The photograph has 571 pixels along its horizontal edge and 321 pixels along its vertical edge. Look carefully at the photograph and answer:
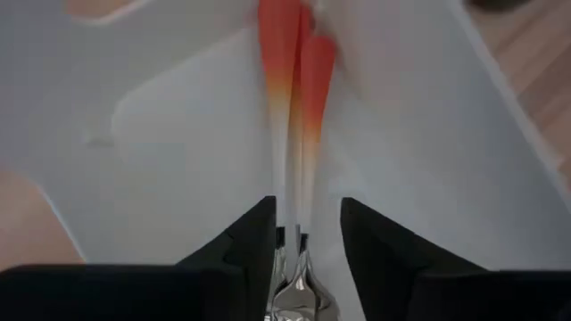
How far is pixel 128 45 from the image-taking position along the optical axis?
0.479ft

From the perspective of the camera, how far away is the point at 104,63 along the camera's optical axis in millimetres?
145

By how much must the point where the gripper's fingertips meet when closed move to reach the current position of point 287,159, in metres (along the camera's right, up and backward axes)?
(-0.010, 0.021, -0.037)

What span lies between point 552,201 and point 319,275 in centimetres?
13.7

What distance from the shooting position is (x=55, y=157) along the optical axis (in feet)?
0.47

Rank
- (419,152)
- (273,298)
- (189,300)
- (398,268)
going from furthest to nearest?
(419,152)
(273,298)
(398,268)
(189,300)

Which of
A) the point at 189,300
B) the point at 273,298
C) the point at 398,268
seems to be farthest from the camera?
the point at 273,298

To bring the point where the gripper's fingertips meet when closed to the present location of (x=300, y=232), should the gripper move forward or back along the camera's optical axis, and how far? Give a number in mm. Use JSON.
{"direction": "forward", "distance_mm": 33}

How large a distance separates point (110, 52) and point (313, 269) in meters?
0.15

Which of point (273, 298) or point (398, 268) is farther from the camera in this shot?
point (273, 298)

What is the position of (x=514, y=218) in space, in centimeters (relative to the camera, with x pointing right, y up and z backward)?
(12.6, -3.0, -15.8)

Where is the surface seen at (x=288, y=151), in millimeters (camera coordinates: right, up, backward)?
(1, 6, -147)

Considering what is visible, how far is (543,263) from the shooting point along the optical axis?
0.521 feet

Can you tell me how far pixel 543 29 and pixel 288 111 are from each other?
0.15 meters

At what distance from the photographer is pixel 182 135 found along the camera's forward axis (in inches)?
5.80

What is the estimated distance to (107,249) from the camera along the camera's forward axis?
14.4 cm

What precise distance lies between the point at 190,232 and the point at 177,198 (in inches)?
0.72

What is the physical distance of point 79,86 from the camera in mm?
144

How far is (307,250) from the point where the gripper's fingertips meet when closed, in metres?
0.04

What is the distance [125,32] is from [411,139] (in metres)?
0.16

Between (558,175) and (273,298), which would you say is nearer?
(273,298)

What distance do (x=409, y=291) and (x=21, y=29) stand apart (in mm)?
200

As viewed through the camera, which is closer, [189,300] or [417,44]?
[189,300]

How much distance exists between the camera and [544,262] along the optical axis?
0.16 metres

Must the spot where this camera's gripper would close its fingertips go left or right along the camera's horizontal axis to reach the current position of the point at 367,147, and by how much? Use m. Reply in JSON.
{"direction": "right", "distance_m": 0.032}

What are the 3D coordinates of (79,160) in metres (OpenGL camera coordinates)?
(-0.105, 0.002, -0.144)

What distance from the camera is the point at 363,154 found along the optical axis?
153 millimetres
